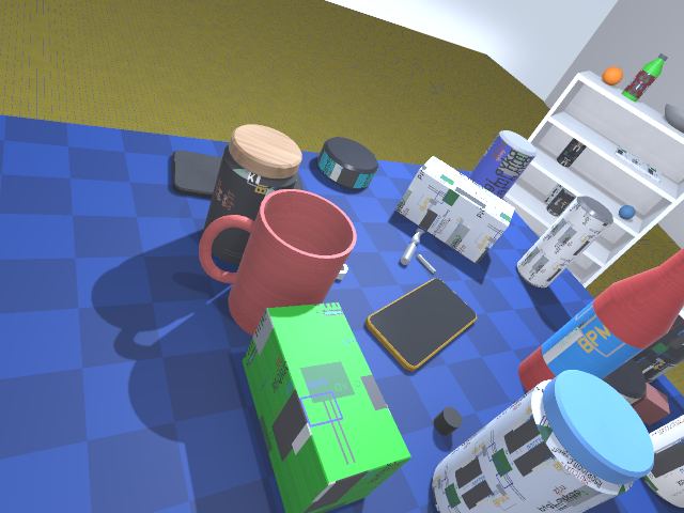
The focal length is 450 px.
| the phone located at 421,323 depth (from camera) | 480 millimeters |
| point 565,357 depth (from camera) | 444 millimeters |
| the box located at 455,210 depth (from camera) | 600 millimeters |
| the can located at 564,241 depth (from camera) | 590 millimeters |
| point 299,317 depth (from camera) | 332 millimeters |
